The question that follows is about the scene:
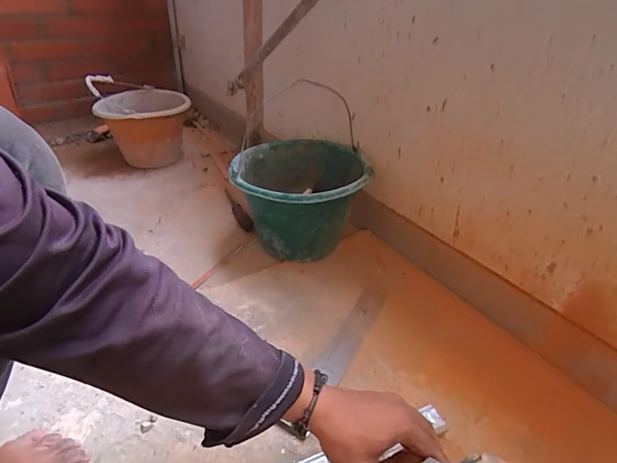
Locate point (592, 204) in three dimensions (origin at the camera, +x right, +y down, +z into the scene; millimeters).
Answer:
(341, -33, 482)

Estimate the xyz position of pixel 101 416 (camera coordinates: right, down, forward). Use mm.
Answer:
(-273, 243, 474)

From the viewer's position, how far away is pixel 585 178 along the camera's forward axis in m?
0.481

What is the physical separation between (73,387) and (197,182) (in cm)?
62.7

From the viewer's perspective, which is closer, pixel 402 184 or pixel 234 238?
pixel 402 184

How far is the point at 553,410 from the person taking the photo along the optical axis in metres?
0.519

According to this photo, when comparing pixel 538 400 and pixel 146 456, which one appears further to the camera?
pixel 538 400

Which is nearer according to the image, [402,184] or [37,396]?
[37,396]

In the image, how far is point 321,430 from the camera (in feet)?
1.123

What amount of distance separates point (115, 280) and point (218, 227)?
0.583m

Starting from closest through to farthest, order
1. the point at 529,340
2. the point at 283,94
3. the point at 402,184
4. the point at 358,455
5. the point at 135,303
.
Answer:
the point at 135,303 < the point at 358,455 < the point at 529,340 < the point at 402,184 < the point at 283,94

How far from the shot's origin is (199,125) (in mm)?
1335

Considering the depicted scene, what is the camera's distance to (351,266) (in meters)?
0.755

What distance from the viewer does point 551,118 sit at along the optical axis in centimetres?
50.1

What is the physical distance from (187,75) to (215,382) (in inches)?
56.53

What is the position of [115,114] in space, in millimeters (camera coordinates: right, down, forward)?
(-505, -306, 941)

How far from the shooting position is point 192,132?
129.7cm

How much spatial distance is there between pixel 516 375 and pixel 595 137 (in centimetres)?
33.2

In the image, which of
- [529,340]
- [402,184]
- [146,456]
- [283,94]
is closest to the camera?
[146,456]

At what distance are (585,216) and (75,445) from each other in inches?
26.78

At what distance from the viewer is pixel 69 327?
0.252 meters

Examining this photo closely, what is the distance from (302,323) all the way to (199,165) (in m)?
0.691

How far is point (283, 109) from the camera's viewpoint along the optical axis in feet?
3.329
